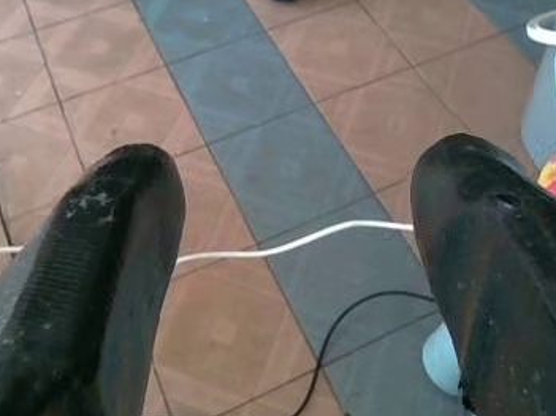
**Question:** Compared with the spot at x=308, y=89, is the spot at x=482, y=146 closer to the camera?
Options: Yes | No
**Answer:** Yes

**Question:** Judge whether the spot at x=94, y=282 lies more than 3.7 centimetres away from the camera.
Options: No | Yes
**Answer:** Yes

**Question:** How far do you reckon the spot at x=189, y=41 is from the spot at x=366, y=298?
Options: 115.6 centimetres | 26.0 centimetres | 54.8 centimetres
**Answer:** 54.8 centimetres

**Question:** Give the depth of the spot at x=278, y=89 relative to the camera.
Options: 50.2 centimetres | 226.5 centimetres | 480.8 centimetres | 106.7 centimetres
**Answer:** 106.7 centimetres

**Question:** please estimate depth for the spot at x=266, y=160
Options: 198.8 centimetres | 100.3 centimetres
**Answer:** 100.3 centimetres

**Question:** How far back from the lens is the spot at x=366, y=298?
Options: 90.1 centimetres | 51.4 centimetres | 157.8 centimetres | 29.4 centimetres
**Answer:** 90.1 centimetres

